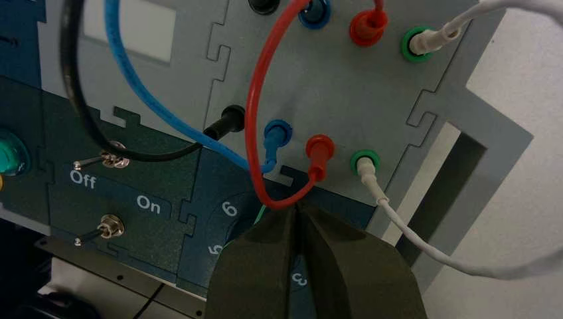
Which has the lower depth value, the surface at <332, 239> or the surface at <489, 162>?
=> The surface at <332, 239> is nearer the lens.
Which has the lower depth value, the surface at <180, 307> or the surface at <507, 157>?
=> The surface at <507, 157> is nearer the lens.
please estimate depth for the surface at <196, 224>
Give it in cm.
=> Somewhere near 17.5 centimetres.
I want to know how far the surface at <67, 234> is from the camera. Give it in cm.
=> Roughly 20.1 centimetres from the viewpoint.
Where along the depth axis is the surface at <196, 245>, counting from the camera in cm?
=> The surface at <196, 245> sits about 18.1 centimetres away.
